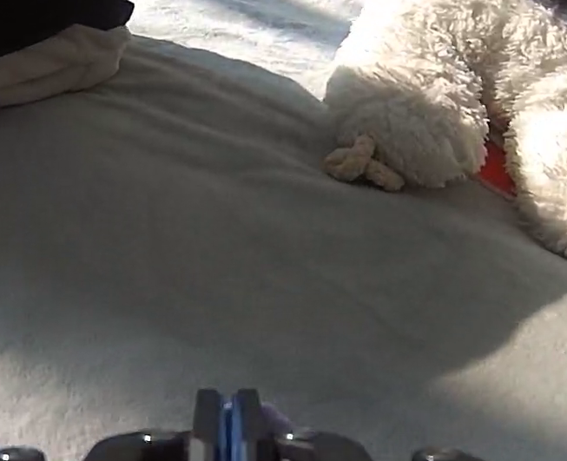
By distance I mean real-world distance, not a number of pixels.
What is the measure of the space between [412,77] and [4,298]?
0.691 ft

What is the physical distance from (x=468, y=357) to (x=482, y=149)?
0.118m

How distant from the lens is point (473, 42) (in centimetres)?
33.2

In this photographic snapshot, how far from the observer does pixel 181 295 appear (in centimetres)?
20.9

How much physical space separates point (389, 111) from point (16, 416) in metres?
0.211

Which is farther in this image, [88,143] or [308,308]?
[88,143]

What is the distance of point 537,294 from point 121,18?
0.221 m

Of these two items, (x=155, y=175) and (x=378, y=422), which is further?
(x=155, y=175)

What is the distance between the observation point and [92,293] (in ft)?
0.657

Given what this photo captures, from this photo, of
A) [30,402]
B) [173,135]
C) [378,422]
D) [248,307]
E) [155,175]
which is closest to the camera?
[30,402]

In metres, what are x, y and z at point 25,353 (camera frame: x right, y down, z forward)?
(-0.074, 0.035, 0.174)

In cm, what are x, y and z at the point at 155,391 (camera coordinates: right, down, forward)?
(-3.6, 4.5, 17.7)

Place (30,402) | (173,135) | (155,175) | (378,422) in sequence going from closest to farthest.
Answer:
(30,402) → (378,422) → (155,175) → (173,135)

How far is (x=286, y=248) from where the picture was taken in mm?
243

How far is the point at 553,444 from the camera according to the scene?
196mm

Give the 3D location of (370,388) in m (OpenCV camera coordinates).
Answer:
(0.028, 0.049, 0.198)

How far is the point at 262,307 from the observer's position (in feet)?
0.705

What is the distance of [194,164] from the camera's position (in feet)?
0.897

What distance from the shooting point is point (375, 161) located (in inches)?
11.84

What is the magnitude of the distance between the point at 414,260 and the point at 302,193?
0.182ft

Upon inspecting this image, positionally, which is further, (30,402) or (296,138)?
(296,138)

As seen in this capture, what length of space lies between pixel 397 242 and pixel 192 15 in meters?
0.222

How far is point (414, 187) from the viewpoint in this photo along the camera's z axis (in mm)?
308
